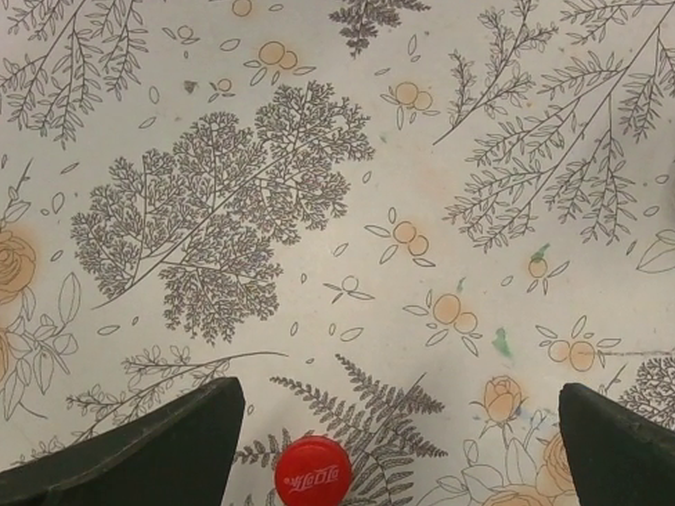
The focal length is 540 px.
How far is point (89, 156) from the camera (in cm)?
22.3
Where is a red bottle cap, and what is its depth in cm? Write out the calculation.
Position in the image: (313, 474)
Edges: (274, 475), (352, 475)
Apparent span = 352 − 274 = 78 px
Actual span ≈ 3.0 cm
Distance from the camera = focal length × actual span / apparent span = 540 × 3.0 / 78 = 20.8 cm
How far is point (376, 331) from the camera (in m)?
0.226
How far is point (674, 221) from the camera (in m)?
0.236
